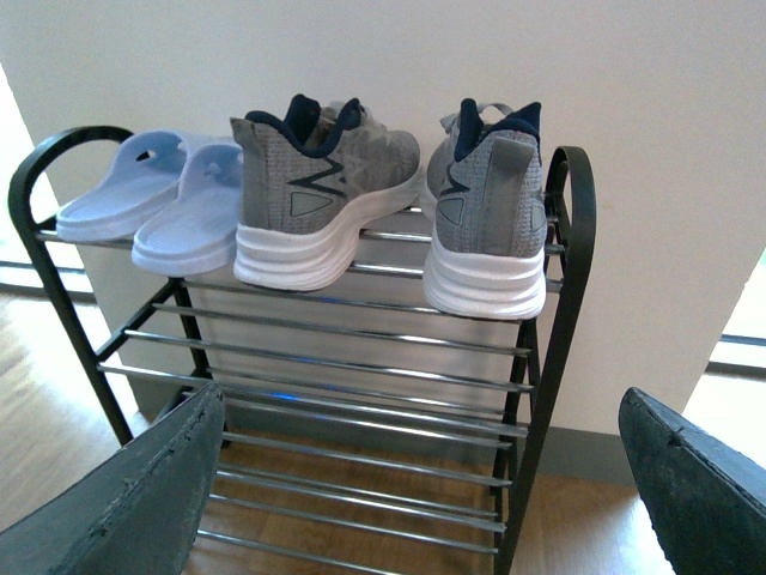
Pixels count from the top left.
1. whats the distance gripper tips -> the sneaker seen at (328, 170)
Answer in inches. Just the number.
10.4
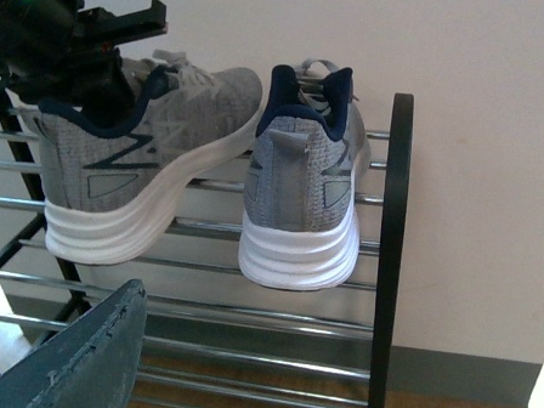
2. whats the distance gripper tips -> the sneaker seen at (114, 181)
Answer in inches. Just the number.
10.5
